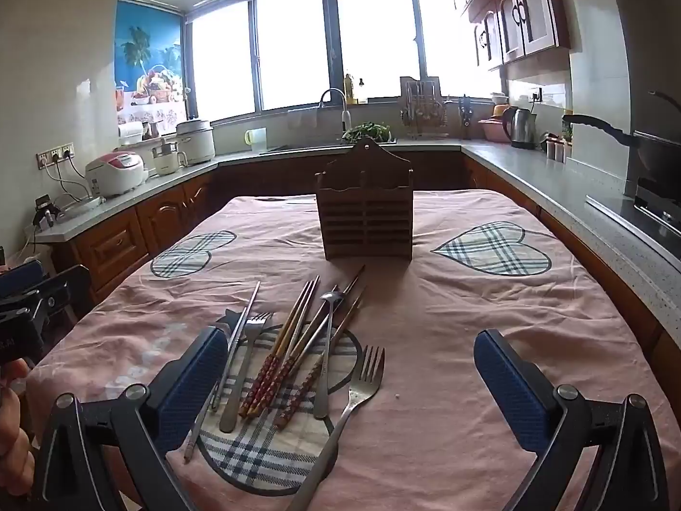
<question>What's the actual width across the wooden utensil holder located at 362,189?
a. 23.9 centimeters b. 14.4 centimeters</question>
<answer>b.</answer>
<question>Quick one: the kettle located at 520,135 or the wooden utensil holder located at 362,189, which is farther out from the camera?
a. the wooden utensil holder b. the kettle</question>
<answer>b.</answer>
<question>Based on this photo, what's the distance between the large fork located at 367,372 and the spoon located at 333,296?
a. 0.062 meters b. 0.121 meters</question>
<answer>b.</answer>
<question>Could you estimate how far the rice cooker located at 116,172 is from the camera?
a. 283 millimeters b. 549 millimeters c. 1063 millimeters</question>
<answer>c.</answer>
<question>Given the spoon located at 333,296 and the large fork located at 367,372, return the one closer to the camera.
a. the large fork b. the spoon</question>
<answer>a.</answer>
